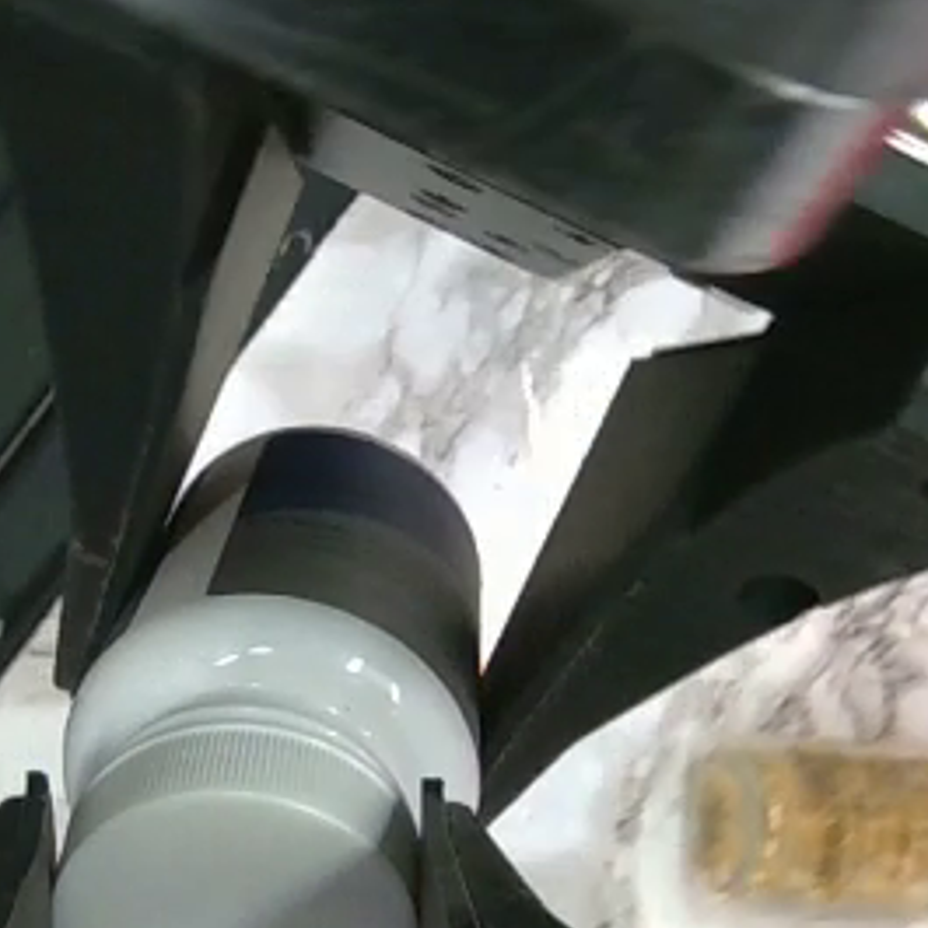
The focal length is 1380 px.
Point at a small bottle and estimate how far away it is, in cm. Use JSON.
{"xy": [267, 719], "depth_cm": 14.5}
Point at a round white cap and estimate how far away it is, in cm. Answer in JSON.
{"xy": [236, 905], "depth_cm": 14.0}
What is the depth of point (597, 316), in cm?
41.0
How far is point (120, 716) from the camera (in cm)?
15.4
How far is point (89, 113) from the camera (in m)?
0.105
